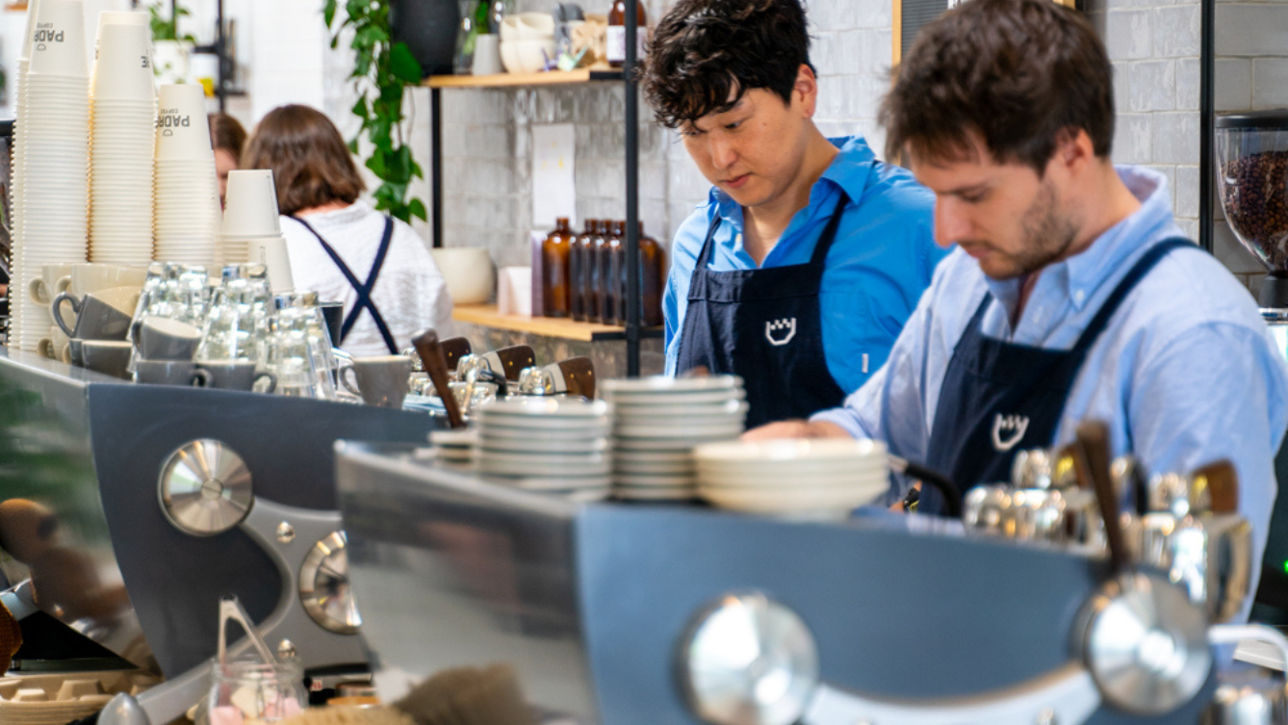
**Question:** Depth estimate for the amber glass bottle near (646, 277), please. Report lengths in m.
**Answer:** 4.559 m.

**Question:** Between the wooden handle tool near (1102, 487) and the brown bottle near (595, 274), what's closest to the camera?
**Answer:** The wooden handle tool.

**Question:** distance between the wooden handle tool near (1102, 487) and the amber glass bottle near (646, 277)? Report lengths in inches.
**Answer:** 103.2 in.

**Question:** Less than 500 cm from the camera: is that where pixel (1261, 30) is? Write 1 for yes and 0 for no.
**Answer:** 1

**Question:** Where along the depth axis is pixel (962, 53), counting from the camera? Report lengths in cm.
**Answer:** 227.8 cm.

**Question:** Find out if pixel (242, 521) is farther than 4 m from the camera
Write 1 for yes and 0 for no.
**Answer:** 0

